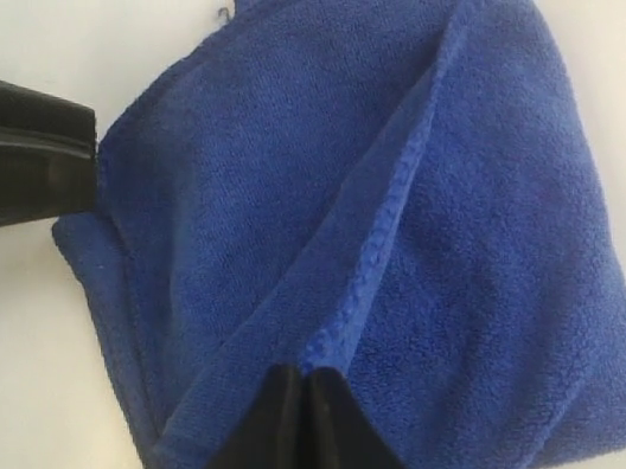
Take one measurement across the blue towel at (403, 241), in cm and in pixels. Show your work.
True size ≈ 17.6 cm
Endpoints: (98, 335), (598, 181)
Size in pixels = √((598 - 98)² + (335 - 181)²) = 523 px
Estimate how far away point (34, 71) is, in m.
0.260
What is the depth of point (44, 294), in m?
0.240
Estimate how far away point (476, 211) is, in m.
0.172
